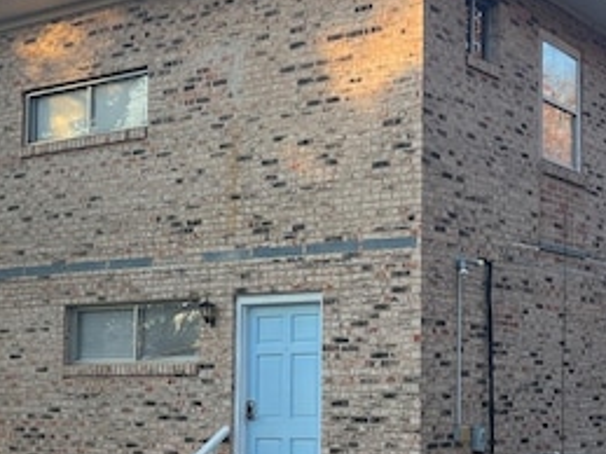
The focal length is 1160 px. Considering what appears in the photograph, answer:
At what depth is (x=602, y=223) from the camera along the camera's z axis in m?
12.4

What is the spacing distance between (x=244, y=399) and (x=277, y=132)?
245cm

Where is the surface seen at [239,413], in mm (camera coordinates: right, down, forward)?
(-576, 1705, 10573)

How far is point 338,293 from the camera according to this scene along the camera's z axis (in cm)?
1005

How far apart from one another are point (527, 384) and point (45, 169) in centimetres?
551

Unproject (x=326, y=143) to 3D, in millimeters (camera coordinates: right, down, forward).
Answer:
(213, -730, 10328)

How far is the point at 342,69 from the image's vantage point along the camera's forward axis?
33.8 ft

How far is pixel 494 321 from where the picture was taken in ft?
34.2

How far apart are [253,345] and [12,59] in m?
4.59

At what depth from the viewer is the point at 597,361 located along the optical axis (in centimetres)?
1206

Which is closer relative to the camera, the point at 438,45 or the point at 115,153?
the point at 438,45

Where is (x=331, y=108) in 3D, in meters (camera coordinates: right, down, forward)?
(0.25, -1.04, 10.35)

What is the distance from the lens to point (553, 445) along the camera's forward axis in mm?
11115

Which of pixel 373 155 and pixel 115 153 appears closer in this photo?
pixel 373 155

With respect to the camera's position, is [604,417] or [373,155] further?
[604,417]

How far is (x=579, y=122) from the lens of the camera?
1224 centimetres

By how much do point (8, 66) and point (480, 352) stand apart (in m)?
6.22

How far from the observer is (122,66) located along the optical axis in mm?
11927

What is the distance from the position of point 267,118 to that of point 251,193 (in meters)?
0.70

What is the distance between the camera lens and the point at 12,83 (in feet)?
42.3

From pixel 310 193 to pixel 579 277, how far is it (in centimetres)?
328
